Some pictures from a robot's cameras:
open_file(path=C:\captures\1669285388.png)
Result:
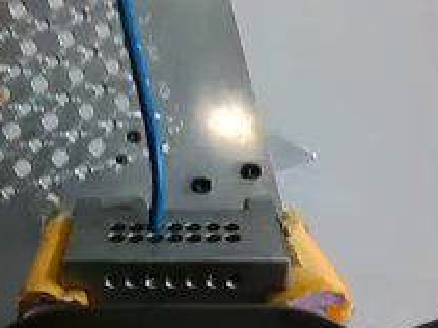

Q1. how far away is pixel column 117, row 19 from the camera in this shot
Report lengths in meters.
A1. About 0.32 m from the camera.

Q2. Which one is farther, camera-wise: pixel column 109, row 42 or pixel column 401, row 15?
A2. The farther one is pixel column 401, row 15.

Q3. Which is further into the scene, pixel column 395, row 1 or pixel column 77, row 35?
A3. Pixel column 395, row 1 is further.

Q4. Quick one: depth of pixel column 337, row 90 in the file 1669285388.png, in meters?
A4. Its depth is about 0.39 m.

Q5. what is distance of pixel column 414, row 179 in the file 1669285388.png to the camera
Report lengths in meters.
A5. 0.41 m from the camera.

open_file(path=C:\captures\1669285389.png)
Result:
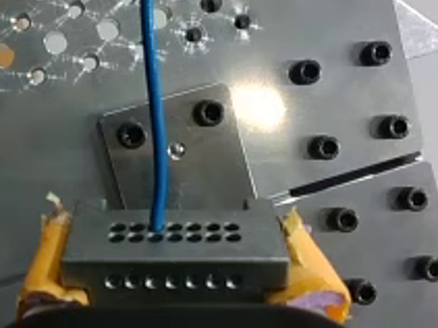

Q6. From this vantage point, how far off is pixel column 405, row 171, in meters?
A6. That's 0.26 m.

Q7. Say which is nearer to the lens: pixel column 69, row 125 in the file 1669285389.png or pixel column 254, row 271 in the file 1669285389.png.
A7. That's pixel column 254, row 271 in the file 1669285389.png.

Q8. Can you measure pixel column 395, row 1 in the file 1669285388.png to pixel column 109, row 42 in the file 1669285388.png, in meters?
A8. I get 0.19 m.

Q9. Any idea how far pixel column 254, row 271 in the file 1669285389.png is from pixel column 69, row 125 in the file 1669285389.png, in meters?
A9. Roughly 0.13 m.

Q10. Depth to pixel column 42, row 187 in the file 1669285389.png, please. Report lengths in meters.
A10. Its depth is about 0.23 m.

